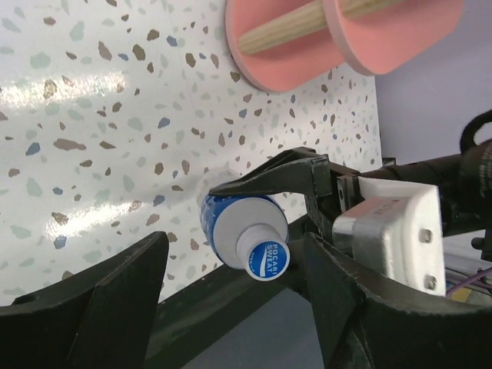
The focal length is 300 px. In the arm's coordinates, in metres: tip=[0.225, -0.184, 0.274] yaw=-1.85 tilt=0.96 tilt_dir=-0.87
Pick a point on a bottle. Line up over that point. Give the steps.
Bottle: pixel (244, 228)
Going straight down, the gripper lands at: (101, 189)
Error right in the picture ≈ 0.043 m
Error up in the picture ≈ -0.012 m
Picture right, in the arm's axes = (cos(yaw), sin(yaw)) = (cos(-1.85), sin(-1.85)) = (-0.276, -0.961)
Picture up, in the arm's axes = (-sin(yaw), cos(yaw)) = (0.961, -0.276)
Move = error right × picture right + error up × picture up = 0.043 × (-0.276, -0.961) + (-0.012) × (0.961, -0.276) = (-0.023, -0.038) m
Goal = tip + move = (0.225, -0.184) + (-0.023, -0.038) = (0.202, -0.222) m
Length of the move = √((-0.023)² + (-0.038)²) = 0.044 m
Already lined up (within 0.02 m)? 0.044 ≥ 0.02, so no
